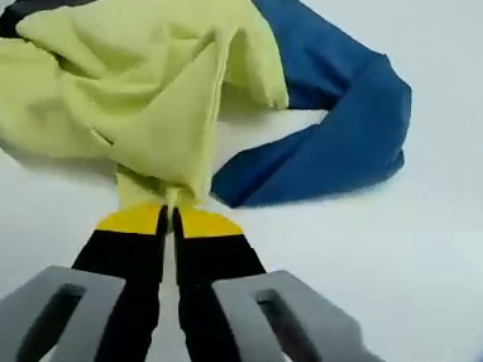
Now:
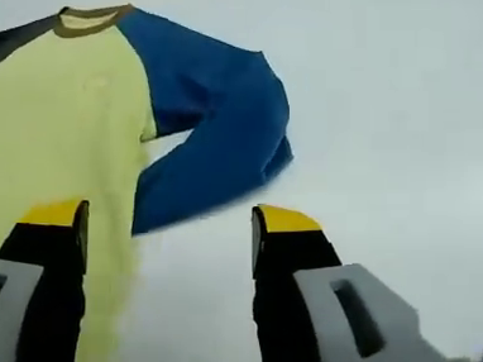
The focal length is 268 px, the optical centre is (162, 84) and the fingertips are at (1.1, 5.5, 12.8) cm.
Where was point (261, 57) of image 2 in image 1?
[386, 60]
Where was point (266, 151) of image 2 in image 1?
[391, 149]
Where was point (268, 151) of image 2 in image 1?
[393, 150]
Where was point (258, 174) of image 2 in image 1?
[383, 170]
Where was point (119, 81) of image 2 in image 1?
[245, 41]
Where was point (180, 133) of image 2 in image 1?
[310, 111]
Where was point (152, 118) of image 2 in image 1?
[284, 87]
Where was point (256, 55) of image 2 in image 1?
[380, 56]
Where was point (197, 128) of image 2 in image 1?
[331, 111]
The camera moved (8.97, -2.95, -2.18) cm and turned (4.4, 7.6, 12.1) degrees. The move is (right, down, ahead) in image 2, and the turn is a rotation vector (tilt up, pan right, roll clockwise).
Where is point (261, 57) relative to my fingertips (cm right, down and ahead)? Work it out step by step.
Match in image 1: (386, 60)
Lens distortion: too large to triangulate
Depth: about 24.6 cm
Right of the camera: about 9.5 cm
Down from the camera: about -2.6 cm
Offset = (right, down, depth) - fingertips = (9.5, -2.6, 24.6) - (1.1, 5.5, 12.8) = (8.4, -8.1, 11.8) cm
Between the fingers? no
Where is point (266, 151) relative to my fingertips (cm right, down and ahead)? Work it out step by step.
Match in image 1: (391, 149)
Lens distortion: too large to triangulate
Depth: about 18.0 cm
Right of the camera: about 7.5 cm
Down from the camera: about 4.9 cm
Offset = (right, down, depth) - fingertips = (7.5, 4.9, 18.0) - (1.1, 5.5, 12.8) = (6.4, -0.6, 5.2) cm
Between the fingers? no
